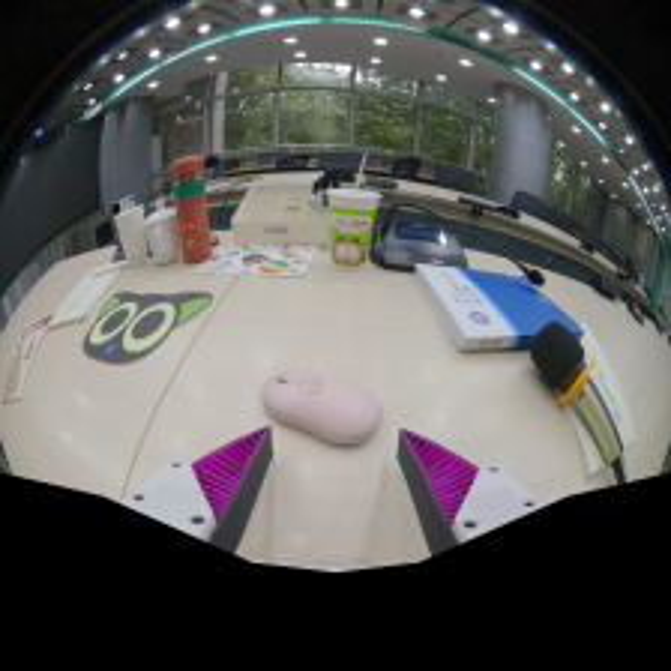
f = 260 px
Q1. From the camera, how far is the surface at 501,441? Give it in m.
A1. 0.204m.

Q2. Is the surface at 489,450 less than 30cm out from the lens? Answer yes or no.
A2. Yes.

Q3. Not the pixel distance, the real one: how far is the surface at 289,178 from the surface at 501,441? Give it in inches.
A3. 74.6in.

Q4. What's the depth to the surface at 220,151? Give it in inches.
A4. 147.3in.

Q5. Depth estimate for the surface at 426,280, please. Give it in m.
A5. 0.396m.

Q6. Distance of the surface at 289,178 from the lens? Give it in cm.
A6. 158.4cm.

